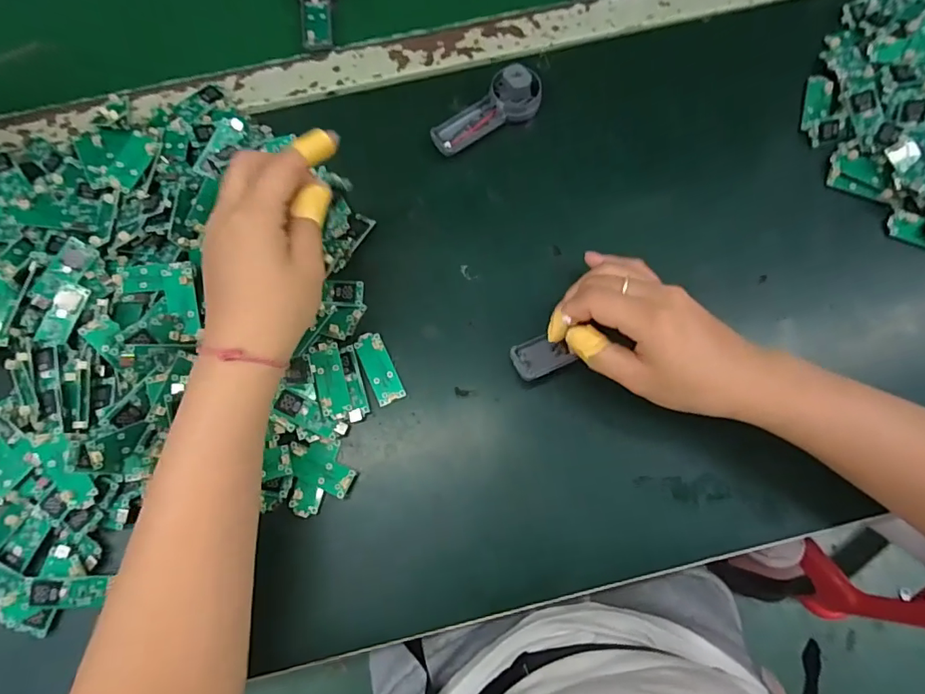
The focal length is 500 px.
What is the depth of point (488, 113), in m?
0.366
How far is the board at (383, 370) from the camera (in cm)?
34.2
